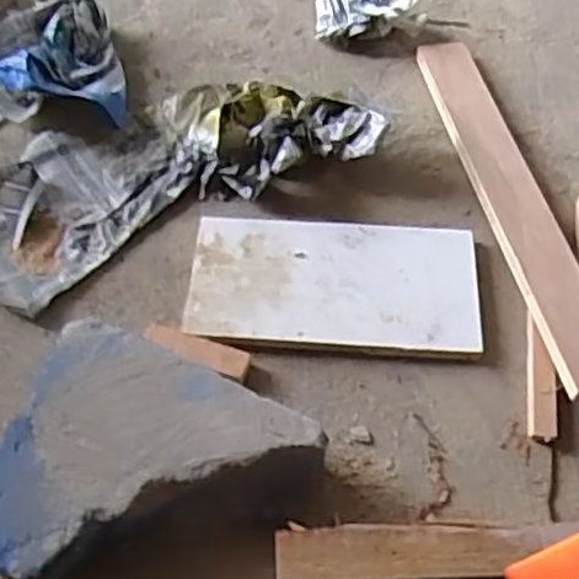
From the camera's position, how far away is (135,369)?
57.5 cm

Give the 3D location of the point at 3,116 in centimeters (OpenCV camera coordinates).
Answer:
(-31.6, -19.1, 81.0)

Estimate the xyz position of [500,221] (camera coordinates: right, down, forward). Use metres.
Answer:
(0.206, -0.065, 0.725)

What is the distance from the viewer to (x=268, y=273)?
2.304 feet

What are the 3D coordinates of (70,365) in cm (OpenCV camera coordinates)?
(-17.4, 6.1, 57.9)

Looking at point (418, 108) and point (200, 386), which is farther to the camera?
point (418, 108)

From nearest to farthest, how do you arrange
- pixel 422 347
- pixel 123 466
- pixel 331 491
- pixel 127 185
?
pixel 123 466 < pixel 331 491 < pixel 422 347 < pixel 127 185

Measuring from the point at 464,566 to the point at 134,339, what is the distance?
12.02 inches

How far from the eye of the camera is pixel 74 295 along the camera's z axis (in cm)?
69.8

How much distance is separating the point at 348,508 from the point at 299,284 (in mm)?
213

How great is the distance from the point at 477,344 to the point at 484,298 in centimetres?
6.4

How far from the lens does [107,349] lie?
1.921ft

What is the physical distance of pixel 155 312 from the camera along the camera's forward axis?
2.280ft

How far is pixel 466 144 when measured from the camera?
30.84 inches

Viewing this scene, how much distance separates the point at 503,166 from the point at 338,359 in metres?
0.27

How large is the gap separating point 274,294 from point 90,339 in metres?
0.18

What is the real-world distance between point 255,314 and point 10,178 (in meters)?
0.29

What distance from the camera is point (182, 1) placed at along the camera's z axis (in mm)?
938

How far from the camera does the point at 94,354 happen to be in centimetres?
58.4

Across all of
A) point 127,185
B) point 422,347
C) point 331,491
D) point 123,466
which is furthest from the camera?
point 127,185

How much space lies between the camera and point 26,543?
50.5cm

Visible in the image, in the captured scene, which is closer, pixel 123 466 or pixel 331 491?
pixel 123 466

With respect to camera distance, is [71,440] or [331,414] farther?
[331,414]
